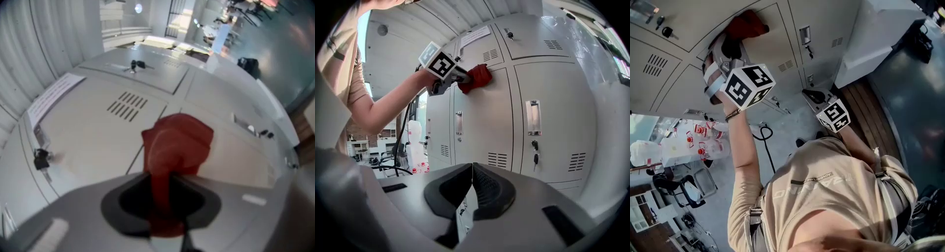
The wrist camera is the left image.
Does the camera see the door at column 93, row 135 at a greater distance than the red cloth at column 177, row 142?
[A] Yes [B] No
[A]
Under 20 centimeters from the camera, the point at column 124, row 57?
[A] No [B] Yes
[A]
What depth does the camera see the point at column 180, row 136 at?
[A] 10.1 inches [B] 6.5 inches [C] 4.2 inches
[C]
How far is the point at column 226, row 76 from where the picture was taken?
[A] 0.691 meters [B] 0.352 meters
[B]
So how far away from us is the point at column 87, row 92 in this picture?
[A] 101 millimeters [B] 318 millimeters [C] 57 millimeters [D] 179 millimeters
[D]
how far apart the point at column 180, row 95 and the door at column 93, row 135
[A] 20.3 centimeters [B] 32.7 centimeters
[A]
